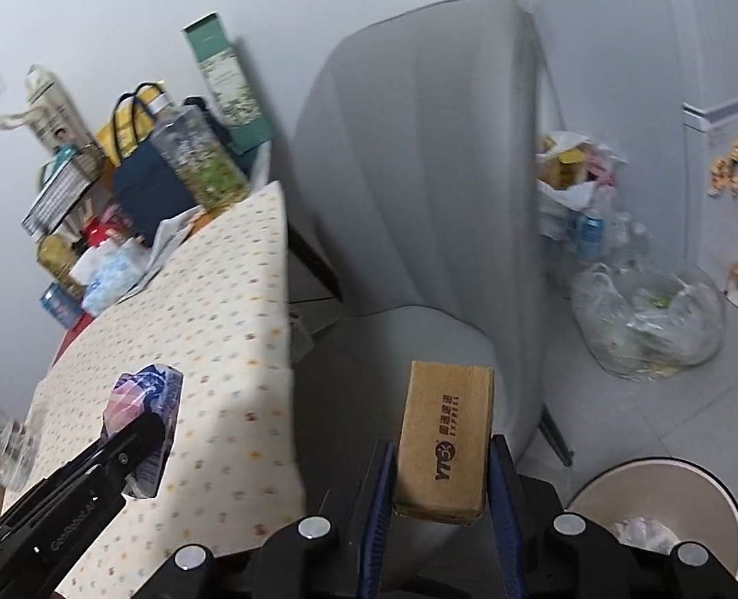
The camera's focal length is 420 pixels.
### How far from the camera would you say point column 700, row 144 is? No need to be exact.
571 millimetres

### What's the depth of the round beige trash bin located at column 674, row 513 in this frame? No need to be exact.
424 millimetres

### Where along the depth axis is the grey chair located at column 423, row 202, counting from the camera? No need to be exact.
573 millimetres

### What's the camera's distance to the small brown cardboard box located at column 448, row 440? No need to be exact.
111 millimetres

### Which is the more distant of point column 348, row 386 and point column 505, row 101?
point column 348, row 386

